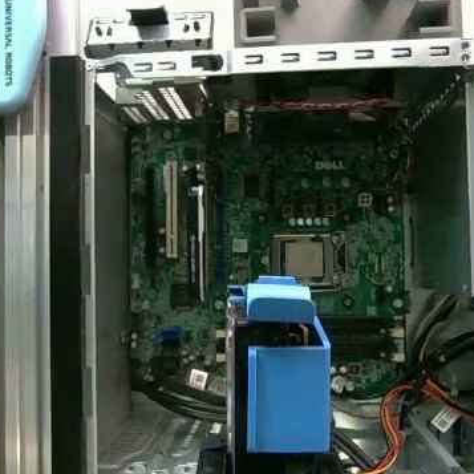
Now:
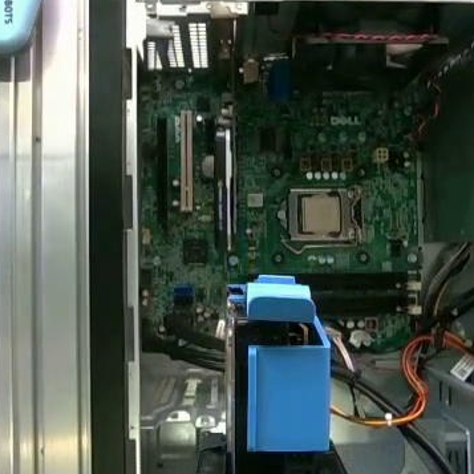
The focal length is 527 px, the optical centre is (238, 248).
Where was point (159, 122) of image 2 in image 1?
[148, 172]
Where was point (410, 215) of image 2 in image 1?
[397, 260]
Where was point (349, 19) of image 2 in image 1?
[300, 85]
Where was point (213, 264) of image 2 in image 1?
[199, 308]
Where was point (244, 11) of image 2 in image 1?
[204, 78]
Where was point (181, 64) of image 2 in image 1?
[166, 117]
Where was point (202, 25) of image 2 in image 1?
[171, 89]
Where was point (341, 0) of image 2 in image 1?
[286, 71]
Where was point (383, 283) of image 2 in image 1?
[367, 328]
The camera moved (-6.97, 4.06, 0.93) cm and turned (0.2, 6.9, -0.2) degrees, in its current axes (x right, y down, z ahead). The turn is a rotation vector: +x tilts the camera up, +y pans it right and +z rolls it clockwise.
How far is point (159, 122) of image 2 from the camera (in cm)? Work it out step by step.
In image 1: (148, 172)
Lens distortion: small
Without the rotation = (148, 172) rotated by (-0.2, -6.9, 0.2) degrees = (81, 171)
Disparity in x = 81 - 159 = -78 px
Pixels from centre = 81 - 238 = -157 px
Depth = (focal length * move right - pixels from centre * move ahead) / disparity = (527 * (-6.97) - (-157) * 0.93) / (-78) = (-3673.19 - (-146.01)) / (-78) = -3527.18 / (-78) = 45.2 cm
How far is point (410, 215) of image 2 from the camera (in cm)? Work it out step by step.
In image 1: (397, 260)
Lens distortion: small
Without the rotation = (397, 260) rotated by (-0.2, -6.9, 0.2) degrees = (330, 262)
Disparity in x = 330 - 410 = -80 px
Pixels from centre = 330 - 238 = 92 px
Depth = (focal length * move right - pixels from centre * move ahead) / disparity = (527 * (-6.97) - 92 * 0.93) / (-80) = (-3673.19 - 85.56) / (-80) = -3758.75 / (-80) = 47.0 cm
